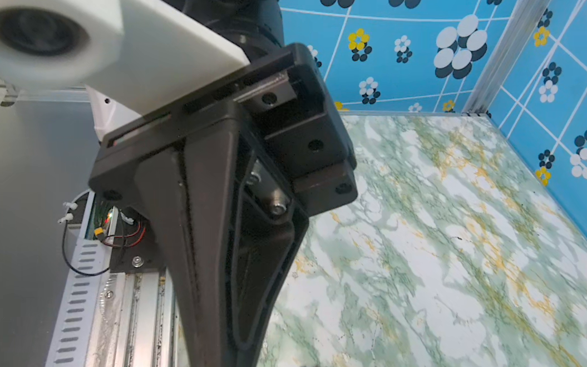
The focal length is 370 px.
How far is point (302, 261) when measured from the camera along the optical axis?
551 millimetres

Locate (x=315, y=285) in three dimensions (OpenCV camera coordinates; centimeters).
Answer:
(3.4, 13.5, 52.8)

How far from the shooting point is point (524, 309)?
0.551 m

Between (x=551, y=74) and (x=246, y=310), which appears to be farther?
(x=551, y=74)

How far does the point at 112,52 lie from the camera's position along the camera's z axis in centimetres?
9.1

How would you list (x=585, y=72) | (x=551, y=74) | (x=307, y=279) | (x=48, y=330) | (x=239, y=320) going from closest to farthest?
(x=239, y=320), (x=48, y=330), (x=307, y=279), (x=585, y=72), (x=551, y=74)

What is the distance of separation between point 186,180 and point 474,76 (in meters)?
0.945

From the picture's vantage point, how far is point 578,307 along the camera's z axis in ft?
1.860

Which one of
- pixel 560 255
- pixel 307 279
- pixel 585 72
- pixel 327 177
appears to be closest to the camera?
pixel 327 177

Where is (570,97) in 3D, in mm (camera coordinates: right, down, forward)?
(549, -160, 730)

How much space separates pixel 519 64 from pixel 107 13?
967 millimetres

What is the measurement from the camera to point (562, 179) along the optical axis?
750 millimetres

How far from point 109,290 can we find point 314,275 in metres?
0.270

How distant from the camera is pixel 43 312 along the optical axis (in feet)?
1.479

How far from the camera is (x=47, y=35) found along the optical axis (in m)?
0.084

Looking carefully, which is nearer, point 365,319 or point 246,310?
point 246,310

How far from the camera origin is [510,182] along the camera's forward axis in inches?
29.20

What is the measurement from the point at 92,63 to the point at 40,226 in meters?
0.532

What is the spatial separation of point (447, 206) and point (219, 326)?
636 millimetres

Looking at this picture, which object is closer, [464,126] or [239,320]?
[239,320]

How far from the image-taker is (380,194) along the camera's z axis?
2.194ft

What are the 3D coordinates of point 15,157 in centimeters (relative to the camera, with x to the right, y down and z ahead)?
(-43.7, -3.8, 59.8)

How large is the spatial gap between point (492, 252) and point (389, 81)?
430 mm
